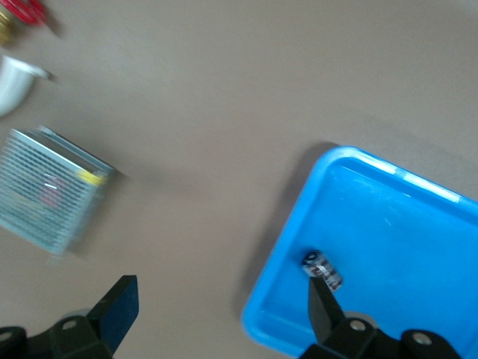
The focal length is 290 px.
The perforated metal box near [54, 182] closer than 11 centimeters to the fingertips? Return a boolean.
False

